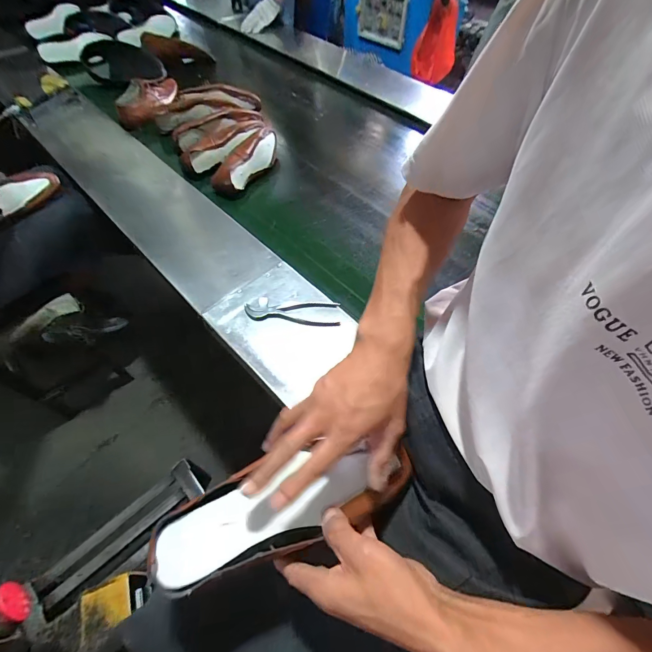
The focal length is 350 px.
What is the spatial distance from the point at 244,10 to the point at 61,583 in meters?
2.23

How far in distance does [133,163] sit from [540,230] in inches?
49.08

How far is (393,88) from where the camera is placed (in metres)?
1.30

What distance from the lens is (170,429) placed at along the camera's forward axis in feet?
4.15

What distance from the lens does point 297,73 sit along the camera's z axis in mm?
1362

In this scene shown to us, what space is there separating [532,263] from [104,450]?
56.42 inches

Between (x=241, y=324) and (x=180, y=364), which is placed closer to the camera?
(x=241, y=324)

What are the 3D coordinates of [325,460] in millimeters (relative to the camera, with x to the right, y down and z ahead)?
(-1, 121, 319)

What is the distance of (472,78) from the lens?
276 mm

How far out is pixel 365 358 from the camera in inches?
13.80

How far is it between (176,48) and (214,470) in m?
1.51

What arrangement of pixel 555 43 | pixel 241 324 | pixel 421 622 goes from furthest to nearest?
pixel 241 324
pixel 421 622
pixel 555 43

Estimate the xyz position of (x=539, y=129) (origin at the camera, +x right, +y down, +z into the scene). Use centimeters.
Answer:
(13.7, -12.6, 22.7)

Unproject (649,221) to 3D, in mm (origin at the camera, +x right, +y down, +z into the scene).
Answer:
(162, -52, 177)

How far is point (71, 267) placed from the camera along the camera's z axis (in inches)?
41.67

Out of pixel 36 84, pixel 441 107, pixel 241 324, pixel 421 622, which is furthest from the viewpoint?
pixel 441 107

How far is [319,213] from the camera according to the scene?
95.6cm

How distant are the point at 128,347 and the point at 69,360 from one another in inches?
7.28

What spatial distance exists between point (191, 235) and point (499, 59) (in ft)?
2.63

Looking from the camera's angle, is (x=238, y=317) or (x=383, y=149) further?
(x=383, y=149)

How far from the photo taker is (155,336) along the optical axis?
137.2 cm

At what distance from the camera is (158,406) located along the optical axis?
1.34m

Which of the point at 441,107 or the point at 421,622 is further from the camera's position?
the point at 441,107
